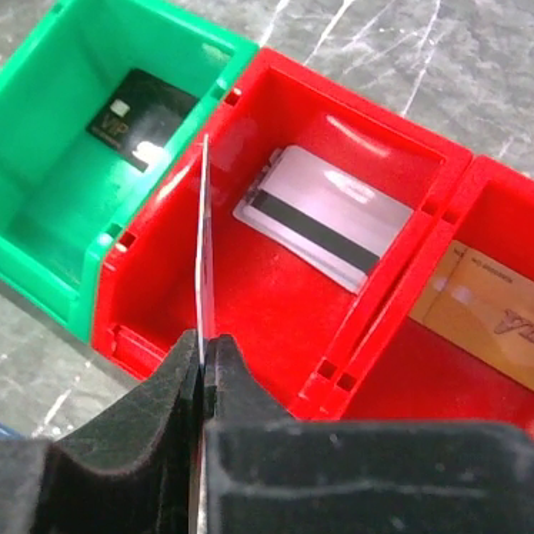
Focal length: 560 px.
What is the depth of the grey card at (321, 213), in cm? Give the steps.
Actual span: about 5.8 cm
Edges: (296, 253), (348, 173)
Span in pixels = sqrt((348 - 296)^2 + (253 - 173)^2) = 95 px
Depth = focal length * actual span / span in pixels = 560 * 5.8 / 95 = 34.2 cm
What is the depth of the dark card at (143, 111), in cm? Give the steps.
Actual span: about 5.9 cm
Edges: (114, 151), (166, 81)
Span in pixels = sqrt((166 - 114)^2 + (151 - 81)^2) = 87 px
Depth = focal length * actual span / span in pixels = 560 * 5.9 / 87 = 38.0 cm
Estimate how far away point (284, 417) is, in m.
0.09
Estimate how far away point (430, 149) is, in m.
0.26
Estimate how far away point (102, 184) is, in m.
0.37
